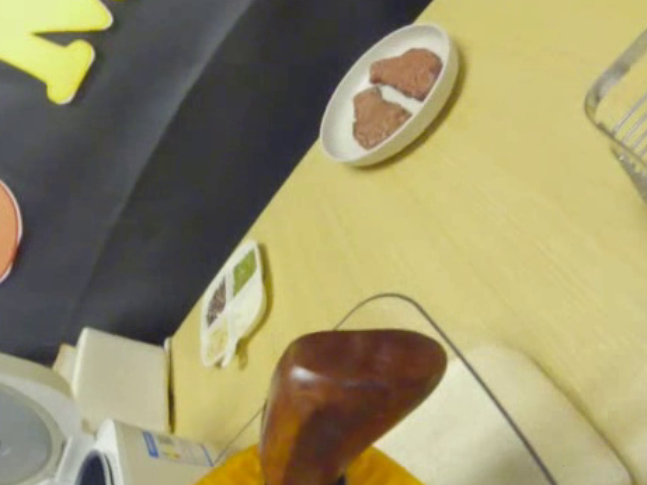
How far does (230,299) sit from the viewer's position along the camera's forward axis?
620 millimetres

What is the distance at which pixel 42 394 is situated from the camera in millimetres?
333

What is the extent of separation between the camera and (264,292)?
55.3 cm

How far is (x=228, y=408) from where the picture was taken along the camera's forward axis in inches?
20.42

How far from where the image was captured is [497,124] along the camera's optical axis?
366 mm

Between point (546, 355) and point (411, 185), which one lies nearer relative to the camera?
point (546, 355)

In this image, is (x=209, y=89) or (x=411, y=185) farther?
(x=209, y=89)

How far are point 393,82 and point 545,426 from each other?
44.9 centimetres

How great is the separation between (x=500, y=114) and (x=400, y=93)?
163 millimetres

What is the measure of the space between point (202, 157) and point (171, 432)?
0.50 m

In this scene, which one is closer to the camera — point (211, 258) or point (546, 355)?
point (546, 355)

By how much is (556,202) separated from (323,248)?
278mm

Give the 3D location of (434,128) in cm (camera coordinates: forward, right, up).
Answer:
(43.8, 11.3, 13.2)

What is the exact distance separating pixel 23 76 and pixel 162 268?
46.7 cm

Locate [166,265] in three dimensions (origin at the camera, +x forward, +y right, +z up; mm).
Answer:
(775, -281, -46)

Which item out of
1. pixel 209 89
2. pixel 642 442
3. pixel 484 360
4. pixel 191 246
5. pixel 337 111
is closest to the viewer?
pixel 642 442

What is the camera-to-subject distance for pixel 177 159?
2.260 ft

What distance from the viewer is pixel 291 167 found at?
72.7 cm

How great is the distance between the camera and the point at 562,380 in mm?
226

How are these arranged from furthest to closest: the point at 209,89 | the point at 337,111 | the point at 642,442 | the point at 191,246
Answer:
the point at 191,246 → the point at 209,89 → the point at 337,111 → the point at 642,442

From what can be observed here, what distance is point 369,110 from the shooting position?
1.738ft

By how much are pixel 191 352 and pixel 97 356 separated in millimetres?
156

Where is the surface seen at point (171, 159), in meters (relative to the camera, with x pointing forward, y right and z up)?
(0.686, -0.241, 0.154)
